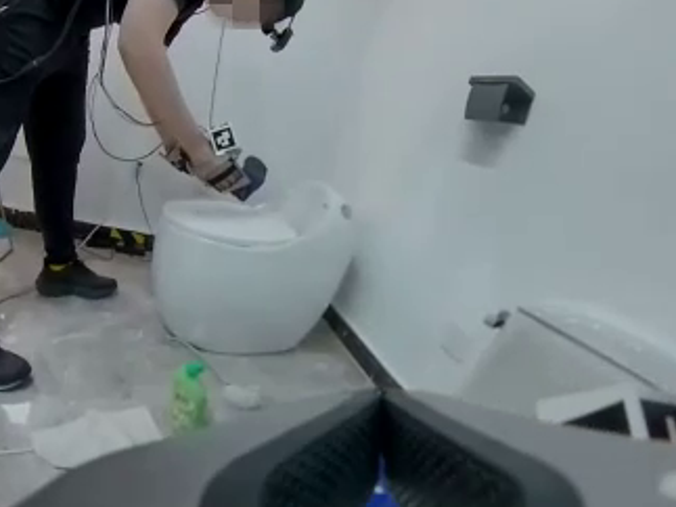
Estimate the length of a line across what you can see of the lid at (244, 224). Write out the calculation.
True size ≈ 40.7 cm
Edges: (167, 217), (296, 230)
Size in pixels = √((296 - 167)² + (230 - 217)²) = 130 px
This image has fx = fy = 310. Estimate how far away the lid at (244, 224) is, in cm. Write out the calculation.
Distance = focal length × true size / size in pixels = 310 × 40.7 / 130 = 97.1 cm
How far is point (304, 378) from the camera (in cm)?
103.9
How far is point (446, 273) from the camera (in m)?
1.000
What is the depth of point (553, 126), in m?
0.780
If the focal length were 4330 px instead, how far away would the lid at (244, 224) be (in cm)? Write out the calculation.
Distance = focal length × true size / size in pixels = 4330 × 40.7 / 130 = 1355.6 cm
